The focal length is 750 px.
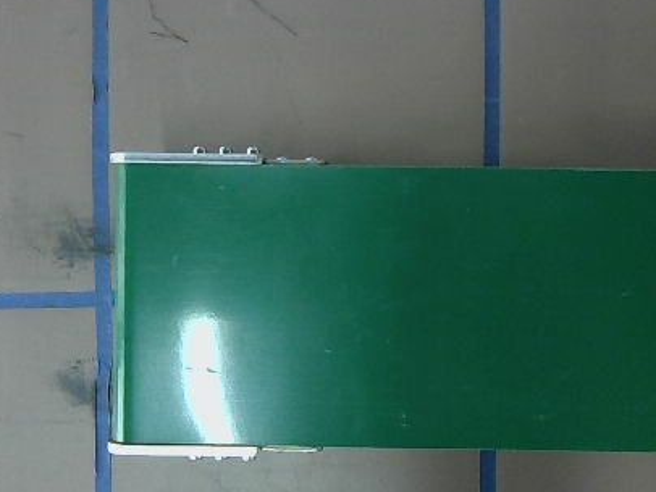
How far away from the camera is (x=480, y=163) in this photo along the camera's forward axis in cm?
46.2

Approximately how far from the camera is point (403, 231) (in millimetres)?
394

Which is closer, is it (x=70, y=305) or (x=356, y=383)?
(x=356, y=383)

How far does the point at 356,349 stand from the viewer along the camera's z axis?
0.394m

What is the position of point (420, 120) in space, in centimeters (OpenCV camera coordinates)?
(5.8, -7.8, 46.5)

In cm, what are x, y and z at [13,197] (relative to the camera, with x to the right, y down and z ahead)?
(-19.7, -3.0, 47.9)

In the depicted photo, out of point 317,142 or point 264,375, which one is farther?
point 317,142

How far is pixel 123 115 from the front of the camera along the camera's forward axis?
476 mm

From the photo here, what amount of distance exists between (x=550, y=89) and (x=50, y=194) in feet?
1.042

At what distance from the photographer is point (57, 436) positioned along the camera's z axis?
1.556ft

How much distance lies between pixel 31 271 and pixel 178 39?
17.2cm

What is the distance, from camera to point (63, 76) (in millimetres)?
479

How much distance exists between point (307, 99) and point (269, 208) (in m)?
0.102

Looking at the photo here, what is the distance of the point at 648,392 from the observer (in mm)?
383

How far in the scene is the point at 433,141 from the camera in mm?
464

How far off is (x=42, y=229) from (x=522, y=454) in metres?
0.332

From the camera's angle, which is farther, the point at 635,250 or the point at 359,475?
the point at 359,475

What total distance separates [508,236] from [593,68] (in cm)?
14.3

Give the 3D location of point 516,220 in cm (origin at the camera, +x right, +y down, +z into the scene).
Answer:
(9.9, -1.4, 39.0)

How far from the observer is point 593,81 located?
0.460 m

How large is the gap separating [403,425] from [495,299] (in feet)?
0.271
